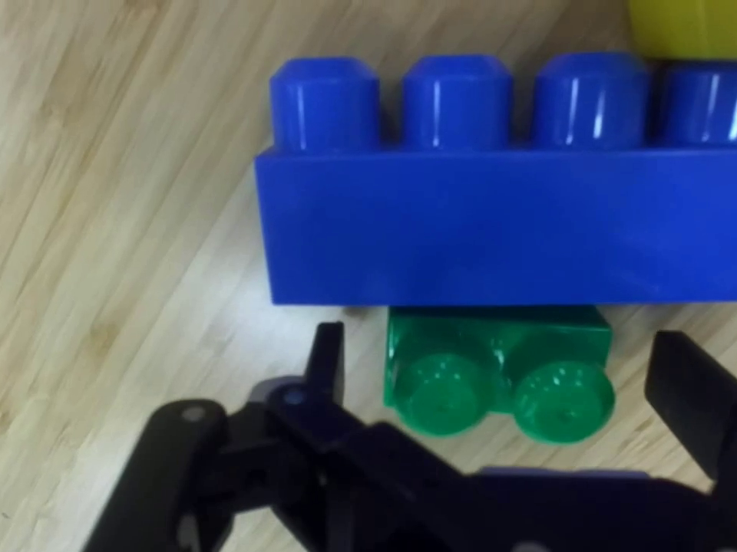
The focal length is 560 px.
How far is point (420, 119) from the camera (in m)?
0.125
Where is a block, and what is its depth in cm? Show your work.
Location: (636, 205)
Edges: (535, 84), (539, 304)
Apparent size = sqrt((539 - 535)^2 + (304 - 84)^2) = 220 px
Actual size ≈ 5.2 cm
Depth = focal length * actual size / apparent size = 560 * 5.2 / 220 = 13.2 cm
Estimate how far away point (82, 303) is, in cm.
17.1
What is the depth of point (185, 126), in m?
0.151
